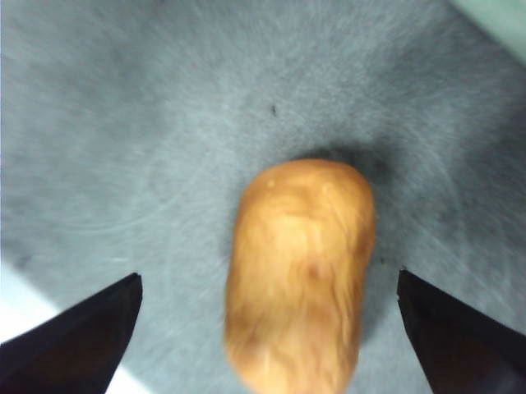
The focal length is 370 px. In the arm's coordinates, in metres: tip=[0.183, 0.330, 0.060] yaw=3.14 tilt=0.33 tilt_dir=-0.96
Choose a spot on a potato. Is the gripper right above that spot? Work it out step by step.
Potato: at (304, 230)
Spot straight below the gripper: (272, 284)
Gap right in the picture: about 0.010 m
Gap up in the picture: about 0.021 m
Picture right, in the arm's axes = (cos(yaw), sin(yaw)) = (cos(3.14), sin(3.14)) = (-1.000, 0.002)
Picture up, in the arm's axes = (-sin(yaw), cos(yaw)) = (-0.002, -1.000)
Move = gap right * picture right + gap up * picture up = 0.010 * (-1.000, 0.002) + 0.021 * (-0.002, -1.000) = (-0.010, -0.021) m
New position = tip + move = (0.183, 0.330) + (-0.010, -0.021) = (0.173, 0.309) m
Distance to move = sqrt((-0.010)^2 + (-0.021)^2) = 0.023 m
Lined up (within 0.02 m)? 0.023 >= 0.02, so no
